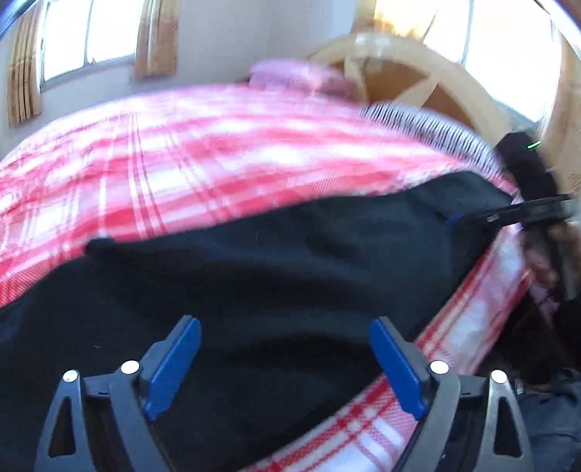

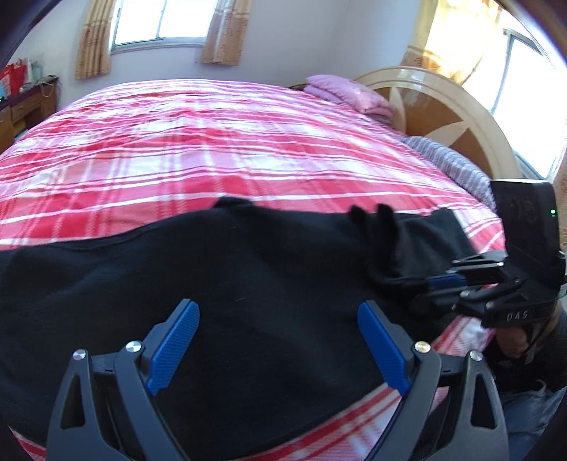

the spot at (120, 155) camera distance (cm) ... 21.7
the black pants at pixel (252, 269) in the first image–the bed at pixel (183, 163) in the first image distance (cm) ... 22.2
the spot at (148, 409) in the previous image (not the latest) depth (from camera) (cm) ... 4.8
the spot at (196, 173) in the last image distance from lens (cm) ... 22.0
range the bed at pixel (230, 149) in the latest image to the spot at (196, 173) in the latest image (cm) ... 8.9
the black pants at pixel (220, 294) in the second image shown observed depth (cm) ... 12.6
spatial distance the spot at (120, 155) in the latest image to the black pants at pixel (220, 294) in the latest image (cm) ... 24.6
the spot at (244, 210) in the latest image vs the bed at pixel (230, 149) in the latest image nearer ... spot at (244, 210) in the latest image
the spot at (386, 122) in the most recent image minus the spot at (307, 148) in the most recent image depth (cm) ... 80.3
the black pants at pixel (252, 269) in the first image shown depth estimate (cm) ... 15.6
